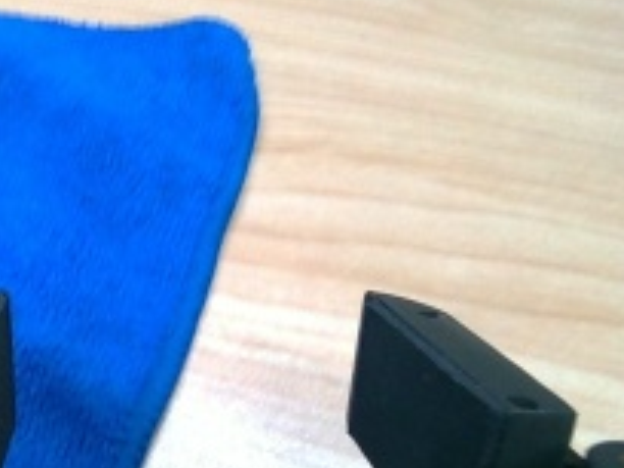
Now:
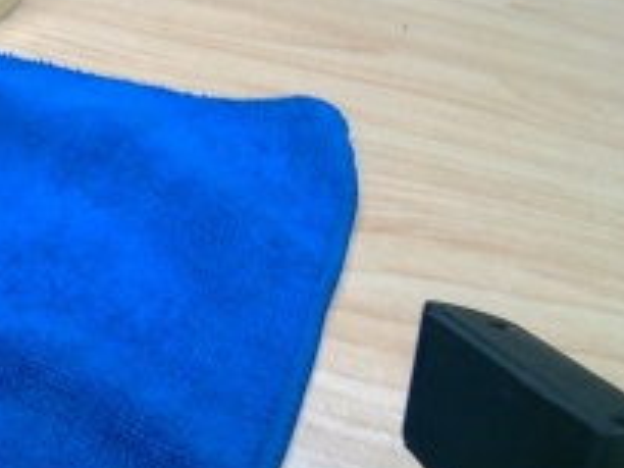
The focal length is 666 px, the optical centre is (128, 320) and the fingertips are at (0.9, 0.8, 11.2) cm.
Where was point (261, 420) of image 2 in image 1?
[151, 348]
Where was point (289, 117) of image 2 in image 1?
[187, 41]
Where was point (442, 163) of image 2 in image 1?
[348, 79]
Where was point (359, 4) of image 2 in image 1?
out of view
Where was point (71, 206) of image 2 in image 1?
out of view
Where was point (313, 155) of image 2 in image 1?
[211, 77]
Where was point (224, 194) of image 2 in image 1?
[115, 120]
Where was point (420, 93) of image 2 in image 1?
[328, 12]
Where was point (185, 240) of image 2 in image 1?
[72, 169]
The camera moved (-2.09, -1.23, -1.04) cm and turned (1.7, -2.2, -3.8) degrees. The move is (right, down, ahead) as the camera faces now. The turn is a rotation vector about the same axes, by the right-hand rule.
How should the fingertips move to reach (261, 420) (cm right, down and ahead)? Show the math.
Same point in image 1: (151, 348)
Lens distortion: small
Corrected for the turn = (151, 348) rotated by (-1.7, 2.2, 3.8) degrees = (174, 370)
Shift in x = 174 - 261 = -87 px
Pixels from centre = 174 - 128 = 46 px
Depth = (focal length × move right - pixels from centre × move ahead) / shift = (666 × (-2.09) - 46 × (-1.04)) / (-87) = (-1391.94 - (-47.84)) / (-87) = -1344.1 / (-87) = 15.4 cm
Right of the camera = (x - centre x) × depth / focal length = (261 - 128) × 15.4 / 666 = 3.1 cm
Down from the camera = (y - centre y) × depth / focal length = (420 - 320) × 15.4 / 666 = 2.3 cm
From the fingertips = (right, down, depth) - fingertips = (3.1, 2.3, 15.4) - (0.9, 0.8, 11.2) = (2.2, 1.5, 4.2) cm
Between the fingers? no
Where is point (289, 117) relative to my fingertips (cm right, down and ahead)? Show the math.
Same point in image 1: (187, 41)
Lens distortion: small
Corrected for the turn = (187, 41) rotated by (-1.7, 2.2, 3.8) degrees = (230, 68)
Shift in x = 230 - 289 = -59 px
Pixels from centre = 230 - 128 = 102 px
Depth = (focal length × move right - pixels from centre × move ahead) / shift = (666 × (-2.09) - 102 × (-1.04)) / (-59) = (-1391.94 - (-106.08)) / (-59) = -1285.86 / (-59) = 21.8 cm
Right of the camera = (x - centre x) × depth / focal length = (289 - 128) × 21.8 / 666 = 5.3 cm
Down from the camera = (y - centre y) × depth / focal length = (117 - 320) × 21.8 / 666 = -6.6 cm
From the fingertips = (right, down, depth) - fingertips = (5.3, -6.6, 21.8) - (0.9, 0.8, 11.2) = (4.4, -7.4, 10.6) cm
Between the fingers? no
